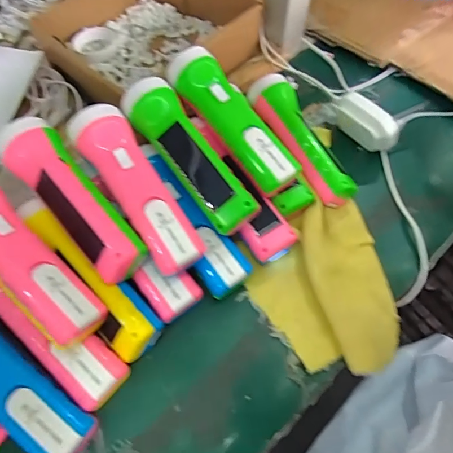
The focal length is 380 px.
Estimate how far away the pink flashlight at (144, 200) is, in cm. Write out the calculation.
Edge pixels: (83, 109), (193, 264)
Physical size ≈ 16.7 cm
Size in the image = sqrt((193 - 83)^2 + (264 - 109)^2) = 190 px
Distance from the camera = focal length * physical size / size in the image = 380 * 16.7 / 190 = 33.4 cm
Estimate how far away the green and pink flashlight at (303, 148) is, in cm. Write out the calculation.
Edge pixels: (261, 78), (341, 205)
Physical size ≈ 16.4 cm
Size in the image = sqrt((341 - 261)^2 + (205 - 78)^2) = 150 px
Distance from the camera = focal length * physical size / size in the image = 380 * 16.4 / 150 = 41.5 cm
